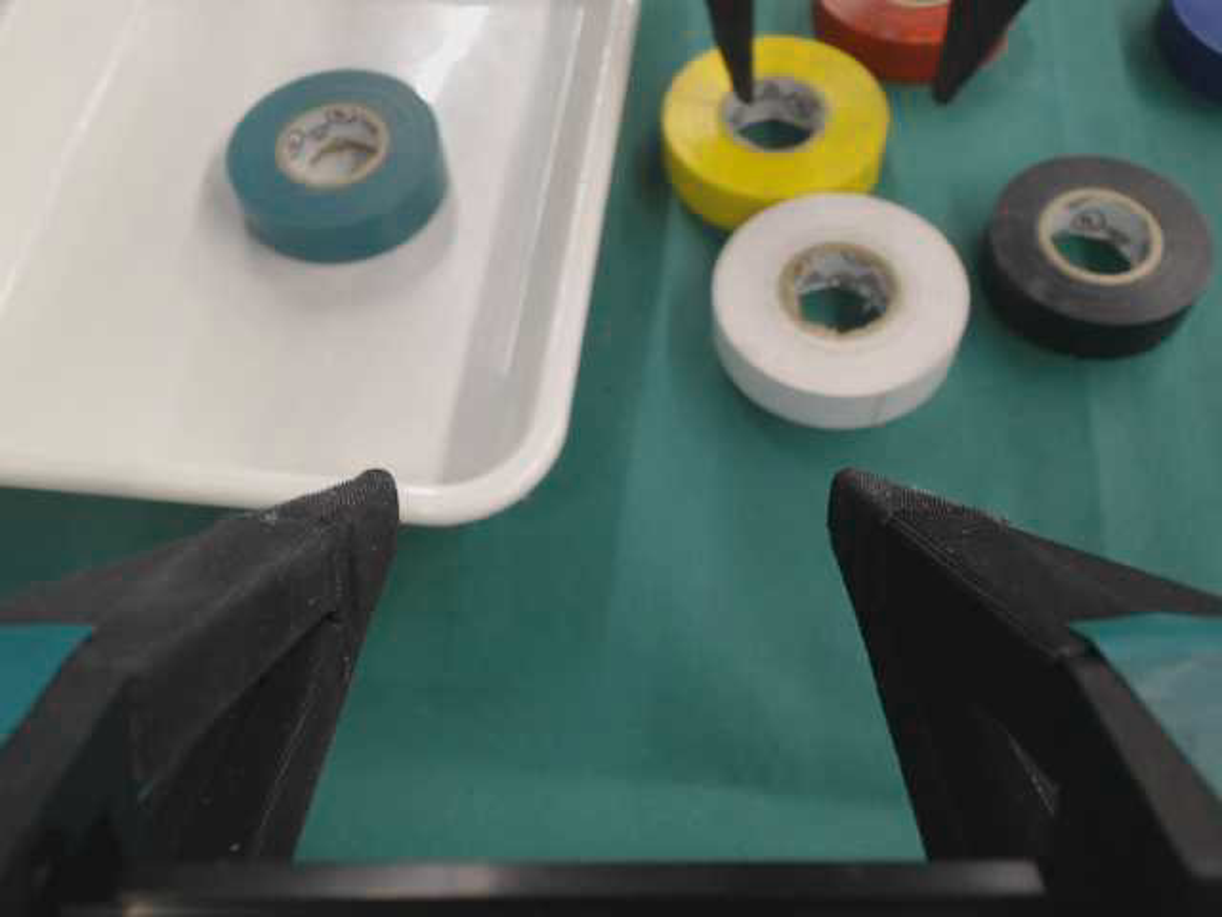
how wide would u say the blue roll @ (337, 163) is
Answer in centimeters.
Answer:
6.7 centimeters
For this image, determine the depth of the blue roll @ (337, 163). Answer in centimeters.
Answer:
41.9 centimeters
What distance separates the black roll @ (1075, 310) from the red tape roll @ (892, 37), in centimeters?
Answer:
12.4 centimeters
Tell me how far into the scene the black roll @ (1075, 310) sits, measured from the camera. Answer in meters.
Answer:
0.359 meters
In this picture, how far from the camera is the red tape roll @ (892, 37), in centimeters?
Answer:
41.8 centimeters
